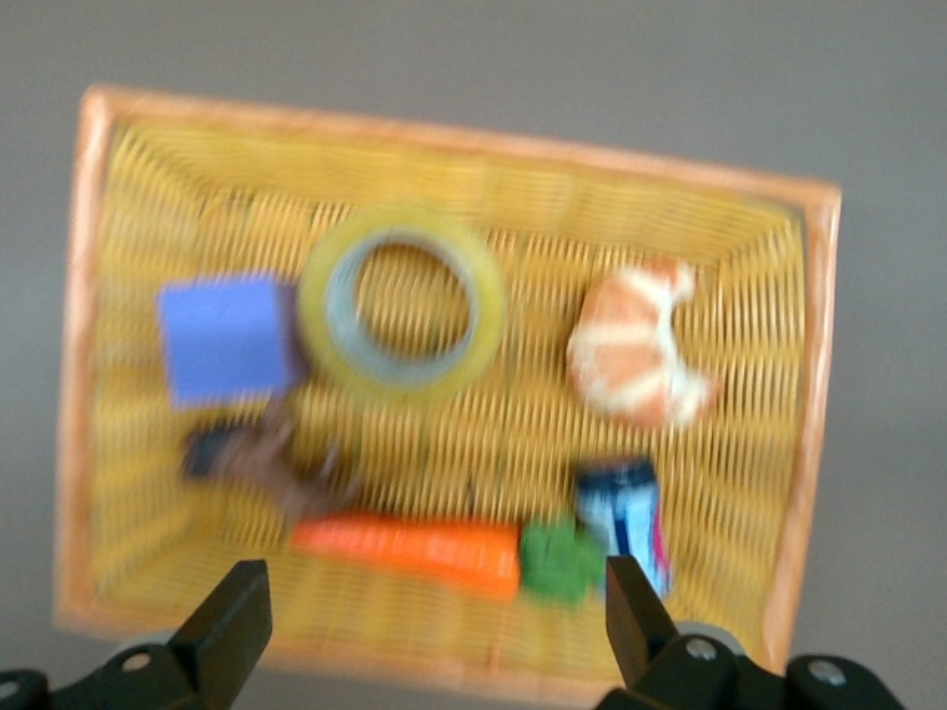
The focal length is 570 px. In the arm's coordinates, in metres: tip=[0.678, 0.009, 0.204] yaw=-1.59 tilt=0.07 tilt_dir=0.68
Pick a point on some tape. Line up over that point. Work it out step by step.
Tape: at (336, 340)
Spot straight below the gripper: (471, 435)
Error right in the image: about -0.071 m
Error up in the image: about 0.060 m
Image right, in the arm's axes = (cos(yaw), sin(yaw)) = (cos(-1.59), sin(-1.59)) = (-0.019, -1.000)
Image up, in the arm's axes = (-sin(yaw), cos(yaw)) = (1.000, -0.019)
Move = error right * image right + error up * image up = -0.071 * (-0.019, -1.000) + 0.060 * (1.000, -0.019) = (0.061, 0.070) m
New position = tip + move = (0.678, 0.009) + (0.061, 0.070) = (0.739, 0.079) m
Length of the move = sqrt(0.061^2 + 0.070^2) = 0.093 m
Lined up to begin with (within 0.02 m)? 0.093 >= 0.02, so no
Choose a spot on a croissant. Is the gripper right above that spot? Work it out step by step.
Croissant: at (626, 366)
Spot straight below the gripper: (471, 435)
Error right in the image: about 0.085 m
Error up in the image: about 0.046 m
Image right, in the arm's axes = (cos(yaw), sin(yaw)) = (cos(-1.59), sin(-1.59)) = (-0.019, -1.000)
Image up, in the arm's axes = (-sin(yaw), cos(yaw)) = (1.000, -0.019)
Move = error right * image right + error up * image up = 0.085 * (-0.019, -1.000) + 0.046 * (1.000, -0.019) = (0.044, -0.086) m
New position = tip + move = (0.678, 0.009) + (0.044, -0.086) = (0.722, -0.077) m
Length of the move = sqrt(0.044^2 + (-0.086)^2) = 0.097 m
Lined up (within 0.02 m)? 0.097 >= 0.02, so no
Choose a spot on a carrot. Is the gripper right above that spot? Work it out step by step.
Carrot: at (471, 555)
Spot straight below the gripper: (471, 435)
Error right in the image: about 0.001 m
Error up in the image: about -0.064 m
Image right, in the arm's axes = (cos(yaw), sin(yaw)) = (cos(-1.59), sin(-1.59)) = (-0.019, -1.000)
Image up, in the arm's axes = (-sin(yaw), cos(yaw)) = (1.000, -0.019)
Move = error right * image right + error up * image up = 0.001 * (-0.019, -1.000) + (-0.064) * (1.000, -0.019) = (-0.064, 0.000) m
New position = tip + move = (0.678, 0.009) + (-0.064, 0.000) = (0.614, 0.009) m
Length of the move = sqrt((-0.064)^2 + 0.000^2) = 0.064 m
Lined up (within 0.02 m)? 0.064 >= 0.02, so no
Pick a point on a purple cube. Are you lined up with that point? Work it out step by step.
Purple cube: at (228, 329)
Spot straight below the gripper: (471, 435)
Error right in the image: about -0.121 m
Error up in the image: about 0.068 m
Image right, in the arm's axes = (cos(yaw), sin(yaw)) = (cos(-1.59), sin(-1.59)) = (-0.019, -1.000)
Image up, in the arm's axes = (-sin(yaw), cos(yaw)) = (1.000, -0.019)
Move = error right * image right + error up * image up = -0.121 * (-0.019, -1.000) + 0.068 * (1.000, -0.019) = (0.070, 0.120) m
New position = tip + move = (0.678, 0.009) + (0.070, 0.120) = (0.748, 0.129) m
Length of the move = sqrt(0.070^2 + 0.120^2) = 0.139 m
Lined up (within 0.02 m)? 0.139 >= 0.02, so no
